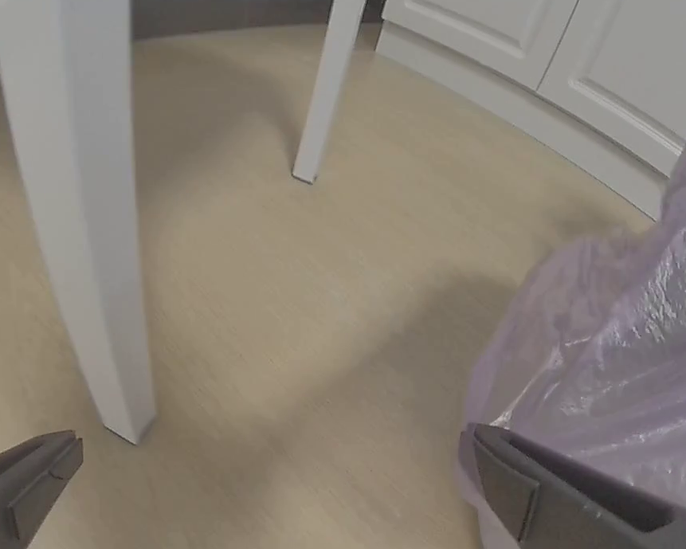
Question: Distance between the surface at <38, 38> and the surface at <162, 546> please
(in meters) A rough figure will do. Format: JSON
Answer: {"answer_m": 0.24}

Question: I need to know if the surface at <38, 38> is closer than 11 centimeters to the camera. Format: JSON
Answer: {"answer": true}

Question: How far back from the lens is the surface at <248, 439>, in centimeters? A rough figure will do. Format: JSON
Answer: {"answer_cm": 26}

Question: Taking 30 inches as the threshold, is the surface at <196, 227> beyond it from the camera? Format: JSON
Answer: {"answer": false}

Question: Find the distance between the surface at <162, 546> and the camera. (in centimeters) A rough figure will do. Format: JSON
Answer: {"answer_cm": 19}

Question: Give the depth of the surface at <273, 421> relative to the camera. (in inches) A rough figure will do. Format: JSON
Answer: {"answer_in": 11}

